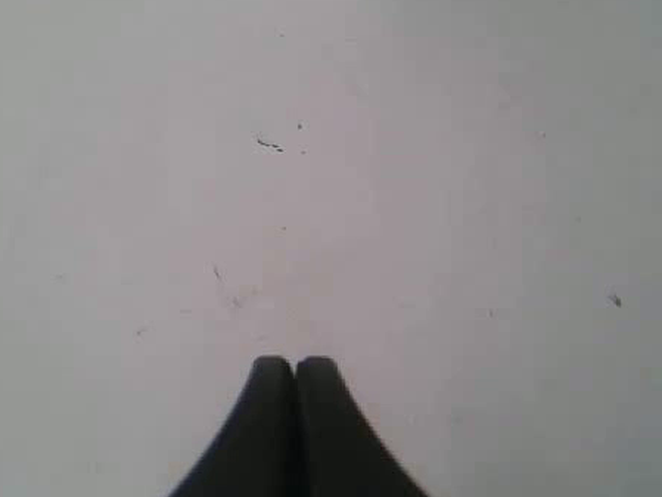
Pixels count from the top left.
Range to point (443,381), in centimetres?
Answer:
About 23.3 cm.
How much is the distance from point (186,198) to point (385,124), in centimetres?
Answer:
About 9.0 cm.
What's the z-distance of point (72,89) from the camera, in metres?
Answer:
About 0.345 m.
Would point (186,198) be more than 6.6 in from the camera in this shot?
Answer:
Yes.
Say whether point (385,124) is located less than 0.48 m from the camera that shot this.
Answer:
Yes.
